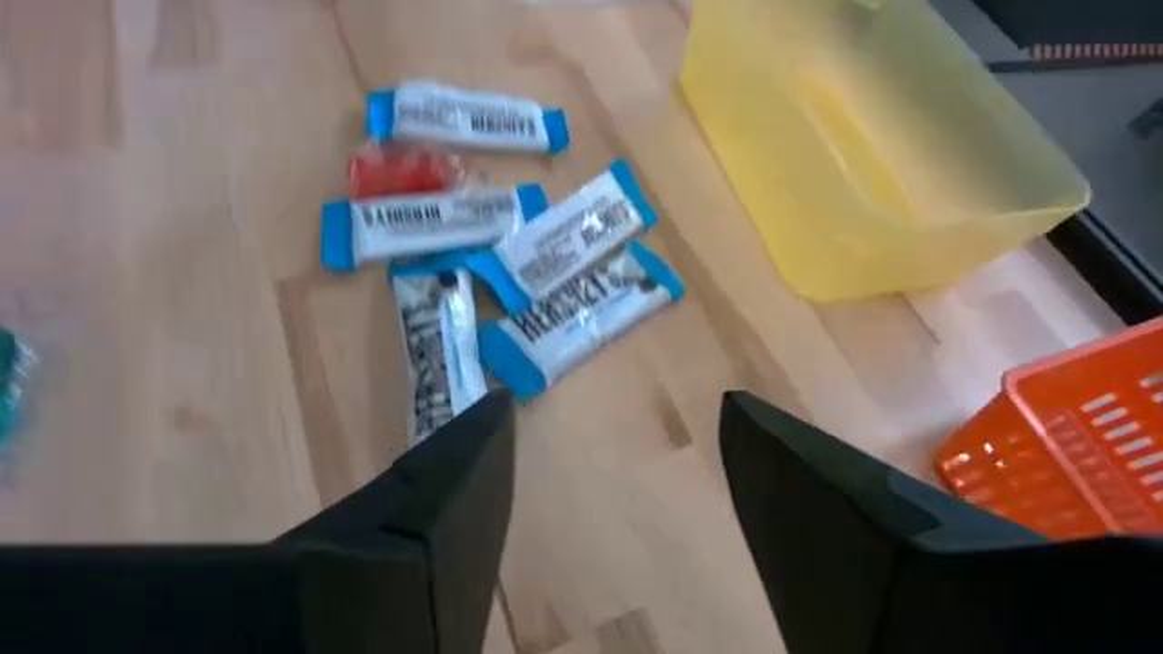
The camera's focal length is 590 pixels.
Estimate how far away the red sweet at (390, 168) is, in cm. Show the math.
Actual span ~ 4.6 cm
Endpoints: (347, 173), (461, 162)
Apparent span = sqrt((461 - 347)**2 + (173 - 162)**2) = 115 px
Depth = focal length * actual span / apparent span = 590 * 4.6 / 115 = 23.6 cm
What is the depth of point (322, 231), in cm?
23.2
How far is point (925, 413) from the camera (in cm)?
25.6
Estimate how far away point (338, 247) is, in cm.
22.8
